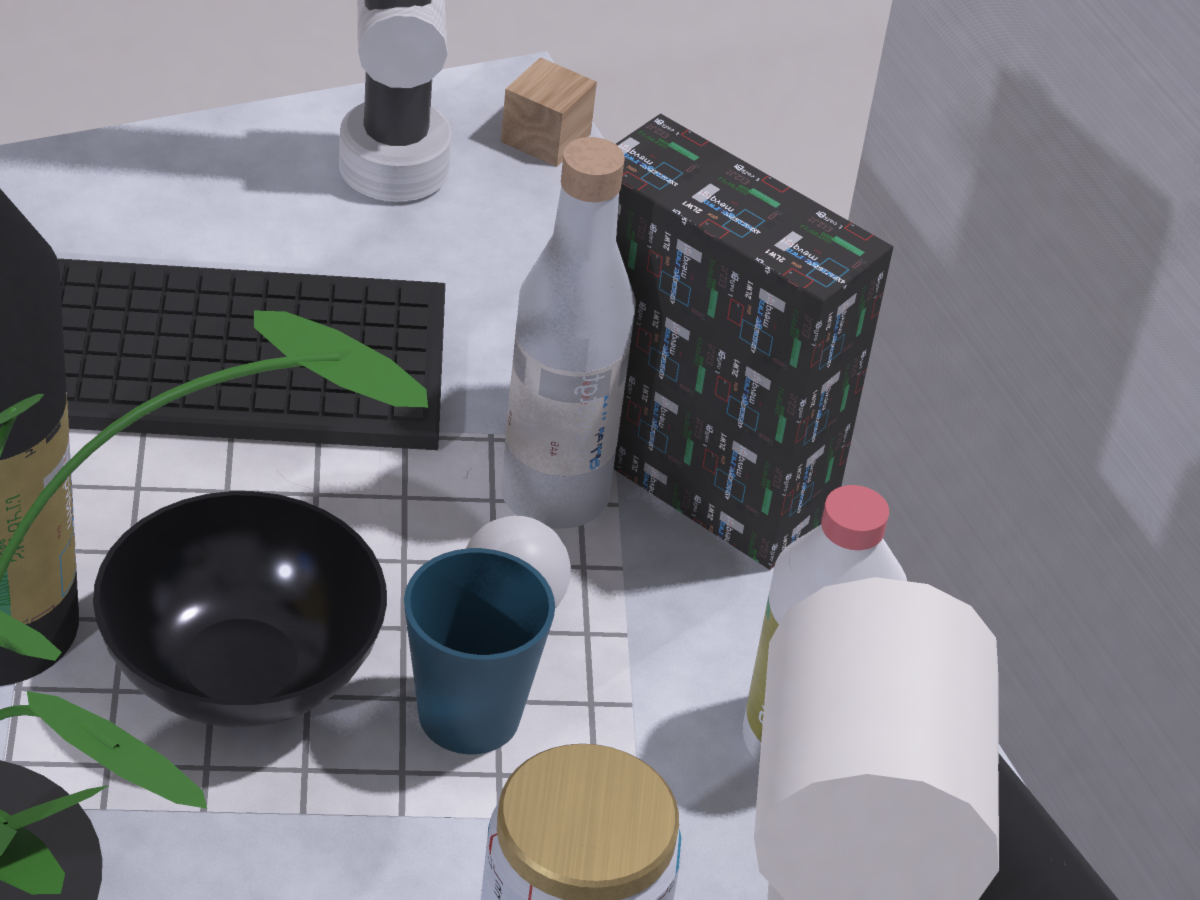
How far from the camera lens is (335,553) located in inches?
55.03

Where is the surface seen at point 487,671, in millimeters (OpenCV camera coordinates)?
(-54, 105, 1302)

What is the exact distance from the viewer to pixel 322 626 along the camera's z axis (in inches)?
55.00

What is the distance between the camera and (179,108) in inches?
108.13

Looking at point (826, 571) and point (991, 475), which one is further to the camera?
point (991, 475)

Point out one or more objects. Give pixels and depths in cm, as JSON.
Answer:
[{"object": "cup", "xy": [477, 622], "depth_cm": 137.0}, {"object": "bottle", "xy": [571, 351], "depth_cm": 138.8}]

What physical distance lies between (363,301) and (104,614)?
30.3 cm

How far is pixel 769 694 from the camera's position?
1.045 metres

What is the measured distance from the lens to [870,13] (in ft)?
9.779

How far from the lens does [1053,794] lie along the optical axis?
192.6 centimetres

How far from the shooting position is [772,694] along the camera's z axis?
1.040 meters

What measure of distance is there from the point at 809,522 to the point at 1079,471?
0.376m

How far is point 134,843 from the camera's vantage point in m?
1.302

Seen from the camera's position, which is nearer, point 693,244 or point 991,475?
point 693,244

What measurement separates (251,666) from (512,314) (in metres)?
0.315

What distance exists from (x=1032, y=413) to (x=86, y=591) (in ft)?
2.320

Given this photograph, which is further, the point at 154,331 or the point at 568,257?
the point at 154,331

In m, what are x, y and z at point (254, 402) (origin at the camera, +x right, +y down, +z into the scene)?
(-0.190, -0.026, 1.506)
